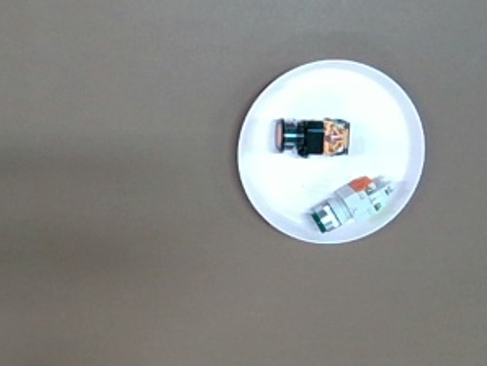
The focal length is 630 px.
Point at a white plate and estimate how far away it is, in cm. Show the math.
Position in the image: (286, 185)
Endpoints: (237, 151), (424, 151)
Apparent span = 424 - 237 = 187 px
True span ≈ 18.6 cm
Distance = focal length · true span / apparent span = 630 · 18.6 / 187 = 62.7 cm
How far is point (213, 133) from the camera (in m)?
0.65
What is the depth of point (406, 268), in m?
0.66
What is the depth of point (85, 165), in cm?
65.4
